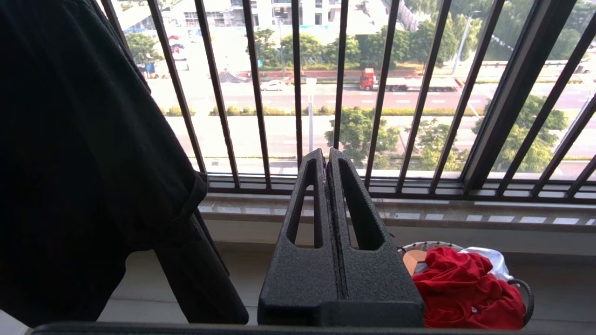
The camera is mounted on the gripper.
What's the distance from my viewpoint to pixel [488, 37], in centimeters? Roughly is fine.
83 cm
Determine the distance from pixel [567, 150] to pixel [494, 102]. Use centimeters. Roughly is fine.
34 cm
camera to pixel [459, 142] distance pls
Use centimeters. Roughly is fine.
111 cm
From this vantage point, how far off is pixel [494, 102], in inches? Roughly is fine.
39 in
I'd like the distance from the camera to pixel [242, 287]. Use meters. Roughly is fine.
1.27 m
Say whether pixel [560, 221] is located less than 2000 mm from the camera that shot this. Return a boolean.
true
